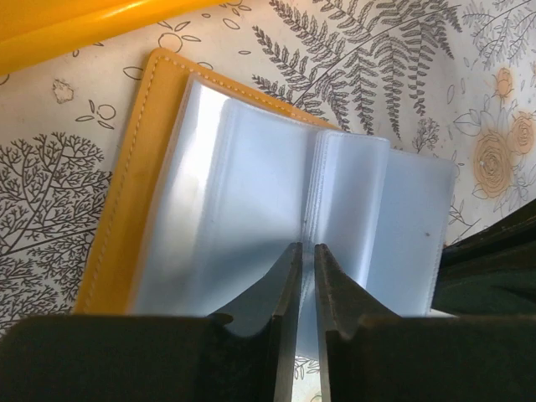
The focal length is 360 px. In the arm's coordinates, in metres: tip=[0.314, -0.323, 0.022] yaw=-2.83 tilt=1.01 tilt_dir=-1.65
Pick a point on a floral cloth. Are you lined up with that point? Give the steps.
Floral cloth: pixel (498, 84)
Spot straight below the gripper: (307, 249)
Error right in the image ≈ 0.149 m
Error up in the image ≈ 0.101 m
Image right, in the arm's axes = (cos(yaw), sin(yaw)) = (cos(-2.83), sin(-2.83)) = (-0.952, -0.307)
Image up, in the arm's axes = (-sin(yaw), cos(yaw)) = (0.307, -0.952)
Move = error right · image right + error up · image up = 0.149 · (-0.952, -0.307) + 0.101 · (0.307, -0.952) = (-0.111, -0.142) m
New position = tip + move = (0.314, -0.323) + (-0.111, -0.142) = (0.203, -0.465) m
Length of the move = √((-0.111)² + (-0.142)²) = 0.180 m
Lined up (within 0.02 m)? 0.180 ≥ 0.02, so no
